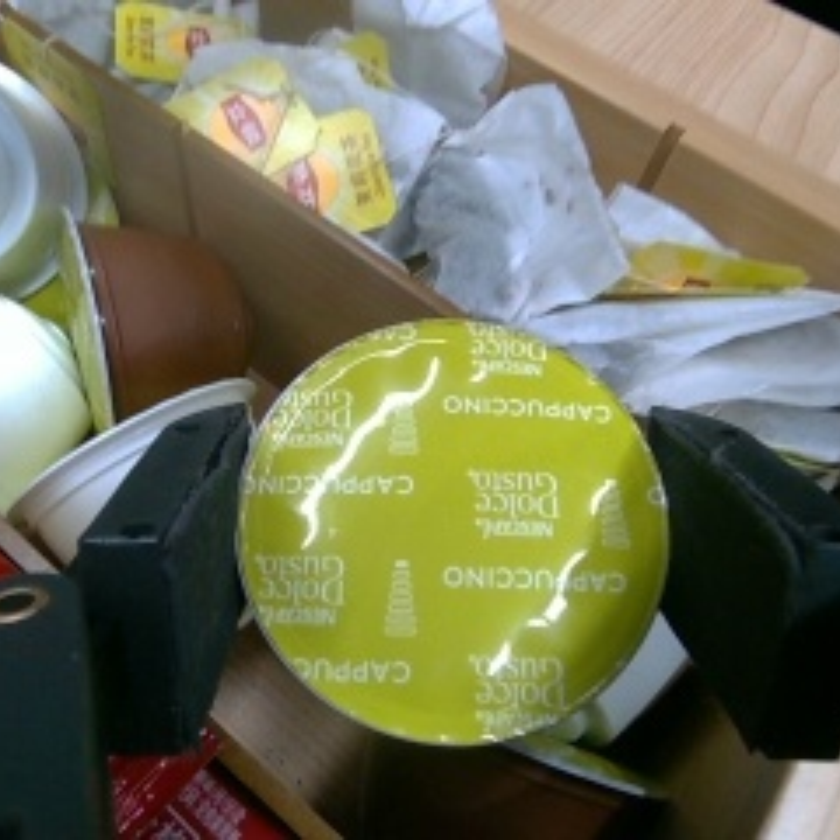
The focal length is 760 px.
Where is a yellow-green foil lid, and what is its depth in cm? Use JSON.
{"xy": [456, 537], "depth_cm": 8.0}
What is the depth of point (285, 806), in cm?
8.8
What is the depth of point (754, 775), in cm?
9.9
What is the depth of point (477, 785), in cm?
11.0
